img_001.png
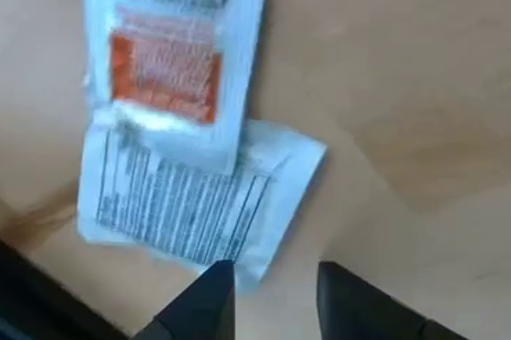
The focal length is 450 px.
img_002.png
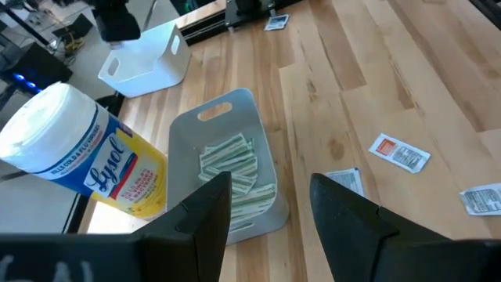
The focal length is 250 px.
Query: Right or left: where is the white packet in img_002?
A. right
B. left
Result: A. right
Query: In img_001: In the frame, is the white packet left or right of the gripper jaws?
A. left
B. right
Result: A. left
